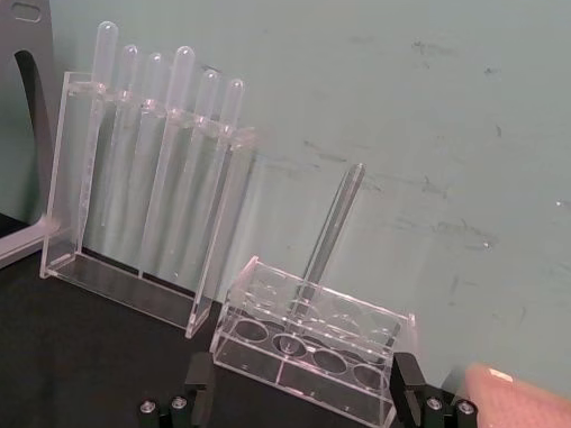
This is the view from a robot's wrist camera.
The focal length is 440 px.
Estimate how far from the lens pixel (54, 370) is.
12.0 inches
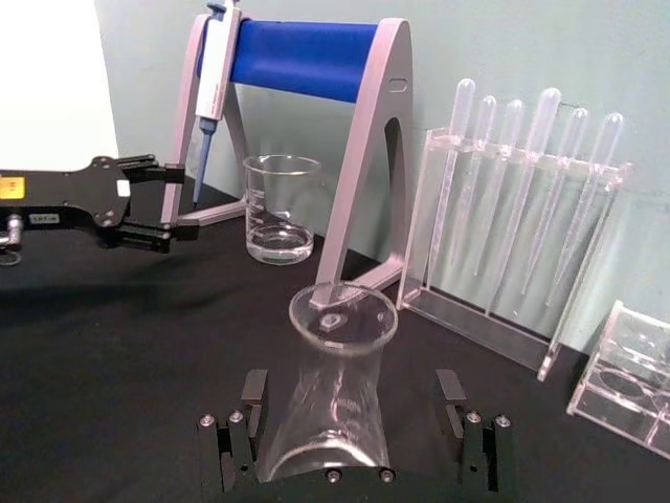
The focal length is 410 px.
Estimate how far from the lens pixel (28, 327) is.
14.4 inches
